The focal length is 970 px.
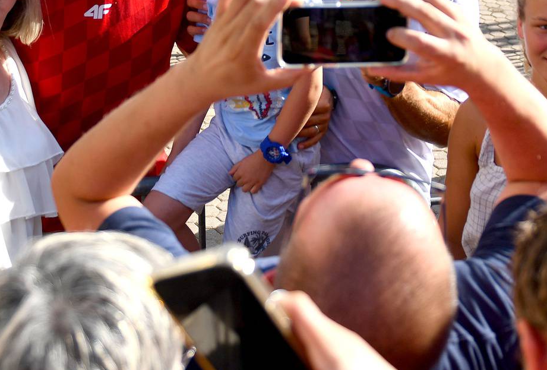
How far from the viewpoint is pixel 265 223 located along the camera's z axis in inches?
135

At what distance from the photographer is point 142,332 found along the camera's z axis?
139 cm

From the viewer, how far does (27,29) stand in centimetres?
316

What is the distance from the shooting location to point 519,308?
146 cm

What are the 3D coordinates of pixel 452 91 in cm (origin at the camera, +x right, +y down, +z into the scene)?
(64, -33, 345)

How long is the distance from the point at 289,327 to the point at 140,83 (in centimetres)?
237

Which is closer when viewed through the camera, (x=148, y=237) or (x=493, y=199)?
(x=148, y=237)

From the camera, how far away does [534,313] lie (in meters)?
1.42

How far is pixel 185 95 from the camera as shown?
1.73m

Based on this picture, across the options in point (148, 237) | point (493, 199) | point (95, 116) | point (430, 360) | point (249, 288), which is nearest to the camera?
point (249, 288)

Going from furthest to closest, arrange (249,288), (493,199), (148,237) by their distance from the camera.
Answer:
1. (493,199)
2. (148,237)
3. (249,288)

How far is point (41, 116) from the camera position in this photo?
3.38 metres

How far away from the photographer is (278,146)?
10.6 feet

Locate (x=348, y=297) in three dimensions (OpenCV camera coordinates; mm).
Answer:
(111, 165, 1446)

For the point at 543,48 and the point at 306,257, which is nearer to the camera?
the point at 306,257

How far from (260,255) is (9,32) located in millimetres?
1151

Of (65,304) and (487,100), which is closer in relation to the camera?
(65,304)

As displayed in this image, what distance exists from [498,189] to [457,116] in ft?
1.04

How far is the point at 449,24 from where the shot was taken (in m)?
1.70

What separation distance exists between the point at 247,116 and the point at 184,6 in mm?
523

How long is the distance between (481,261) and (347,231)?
445 millimetres

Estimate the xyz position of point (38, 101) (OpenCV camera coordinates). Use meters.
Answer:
(-0.80, -0.29, 3.36)

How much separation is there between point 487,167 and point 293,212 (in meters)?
0.85
